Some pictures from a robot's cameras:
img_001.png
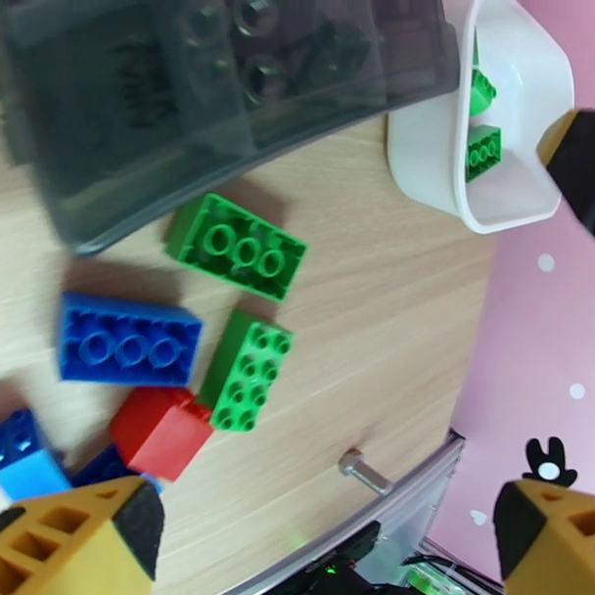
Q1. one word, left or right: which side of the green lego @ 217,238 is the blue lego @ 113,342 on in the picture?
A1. left

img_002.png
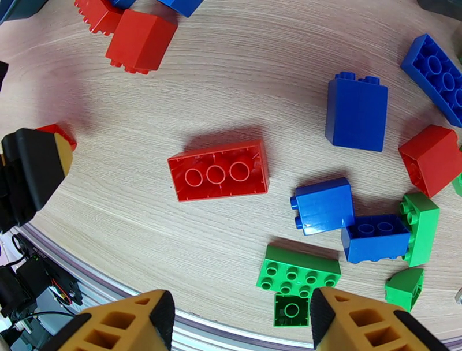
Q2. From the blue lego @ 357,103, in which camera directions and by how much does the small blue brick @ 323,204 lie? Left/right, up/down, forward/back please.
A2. 9 mm to the left, 57 mm down, 39 mm forward

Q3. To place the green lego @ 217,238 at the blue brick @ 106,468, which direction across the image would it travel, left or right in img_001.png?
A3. left

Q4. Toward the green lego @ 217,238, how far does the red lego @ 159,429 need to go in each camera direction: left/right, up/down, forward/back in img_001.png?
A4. 27 mm to the right, 84 mm up, 6 mm forward

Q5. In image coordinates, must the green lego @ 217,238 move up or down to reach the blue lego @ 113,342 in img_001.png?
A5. down

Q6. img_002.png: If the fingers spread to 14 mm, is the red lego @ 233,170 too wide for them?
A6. yep

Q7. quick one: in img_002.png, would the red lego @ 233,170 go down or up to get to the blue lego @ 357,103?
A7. up

